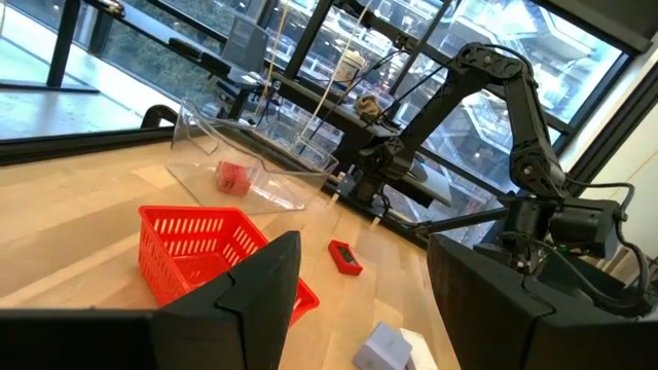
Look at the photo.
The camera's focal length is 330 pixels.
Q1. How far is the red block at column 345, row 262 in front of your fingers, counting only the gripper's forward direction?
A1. It's 13.3in.

